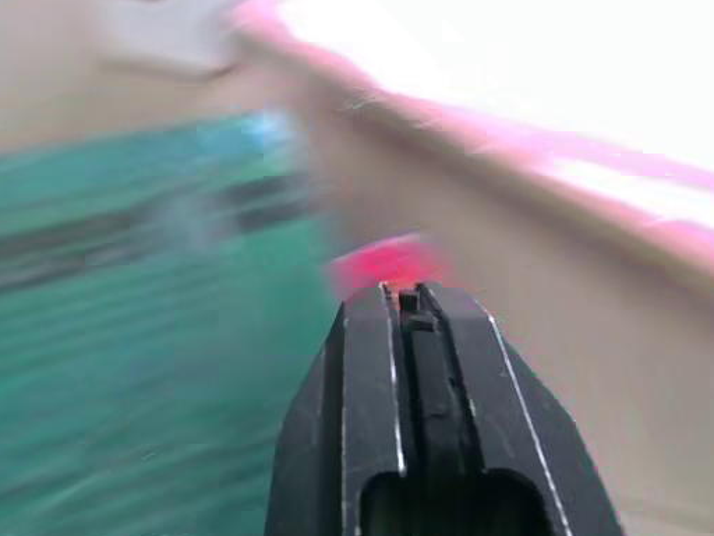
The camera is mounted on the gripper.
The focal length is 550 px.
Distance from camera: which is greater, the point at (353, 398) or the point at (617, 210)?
The point at (617, 210).
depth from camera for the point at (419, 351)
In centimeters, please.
Approx. 7 cm.
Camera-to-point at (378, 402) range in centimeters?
Approx. 6 cm.
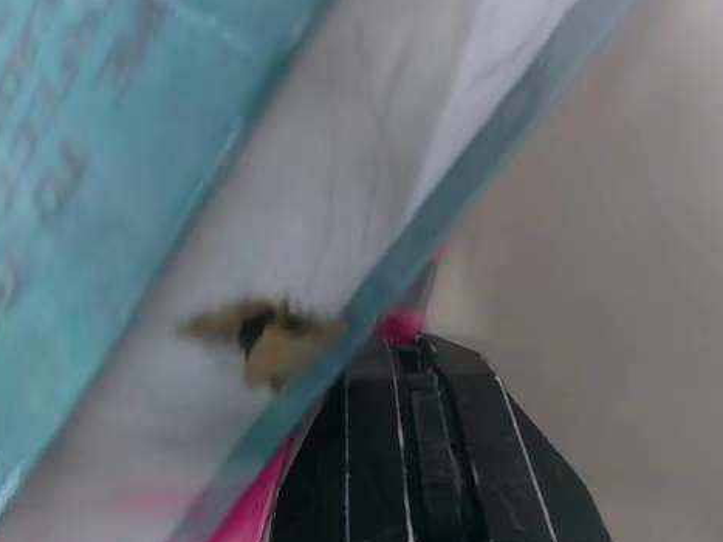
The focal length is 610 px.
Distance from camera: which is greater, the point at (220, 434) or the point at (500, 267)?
The point at (500, 267).
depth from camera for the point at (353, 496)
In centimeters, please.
Approx. 6 cm.
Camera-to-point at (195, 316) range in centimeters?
Approx. 7 cm.
